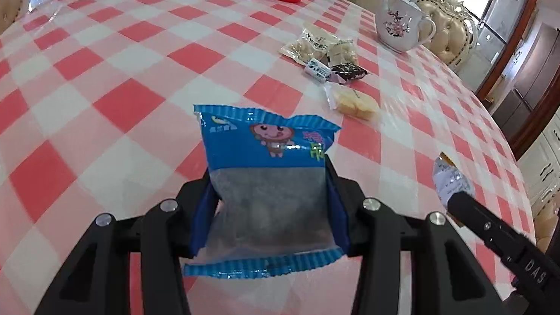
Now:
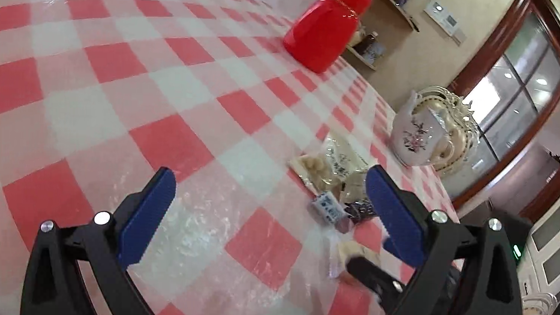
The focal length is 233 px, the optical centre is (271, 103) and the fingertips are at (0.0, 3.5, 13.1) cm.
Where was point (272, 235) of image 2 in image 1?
[276, 88]
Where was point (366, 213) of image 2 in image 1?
[352, 70]
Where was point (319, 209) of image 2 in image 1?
[309, 71]
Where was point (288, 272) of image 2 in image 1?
[294, 107]
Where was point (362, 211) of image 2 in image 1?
[347, 70]
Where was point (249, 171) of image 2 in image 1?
[250, 60]
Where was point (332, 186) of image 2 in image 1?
[315, 56]
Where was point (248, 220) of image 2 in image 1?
[256, 82]
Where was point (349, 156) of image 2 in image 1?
[324, 37]
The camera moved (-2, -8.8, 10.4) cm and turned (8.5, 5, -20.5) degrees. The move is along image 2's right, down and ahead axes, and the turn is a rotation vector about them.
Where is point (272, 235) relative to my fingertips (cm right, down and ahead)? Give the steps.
In image 1: (276, 88)
Lens distortion: too large to triangulate
Estimated depth ≈ 17.1 cm
Right of the camera ≈ 0.1 cm
Down from the camera ≈ 11.0 cm
Offset = (right, down, depth) - fingertips = (0.1, 11.0, 17.1) - (0.0, 3.5, 13.1) = (0.1, 7.5, 4.0) cm
If I closed now, would that point be between the fingertips? no
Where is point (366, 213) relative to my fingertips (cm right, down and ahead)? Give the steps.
In image 1: (352, 70)
Lens distortion: too large to triangulate
Estimated depth ≈ 23.3 cm
Right of the camera ≈ 11.2 cm
Down from the camera ≈ 12.8 cm
Offset = (right, down, depth) - fingertips = (11.2, 12.8, 23.3) - (0.0, 3.5, 13.1) = (11.2, 9.3, 10.2) cm
If I closed now, would that point be between the fingertips? no
